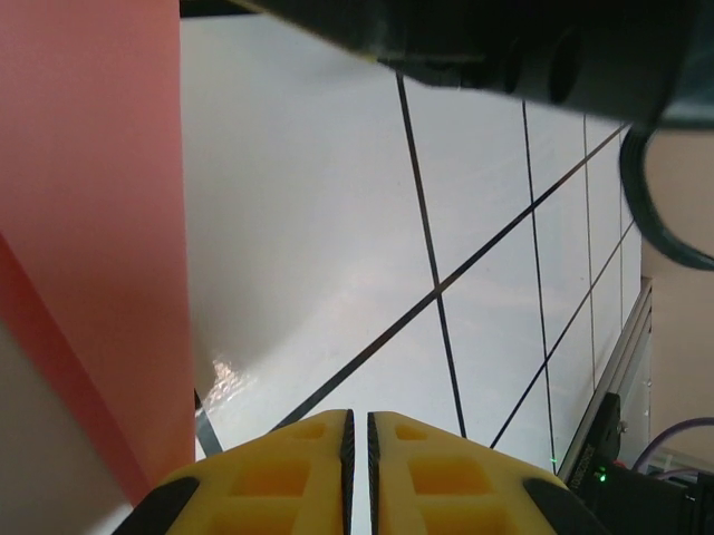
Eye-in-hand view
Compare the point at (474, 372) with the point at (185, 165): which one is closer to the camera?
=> the point at (185, 165)
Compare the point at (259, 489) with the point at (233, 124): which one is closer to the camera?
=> the point at (259, 489)
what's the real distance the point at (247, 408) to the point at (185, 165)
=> roughly 6.0 centimetres
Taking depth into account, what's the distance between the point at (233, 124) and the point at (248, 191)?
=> roughly 1.5 centimetres
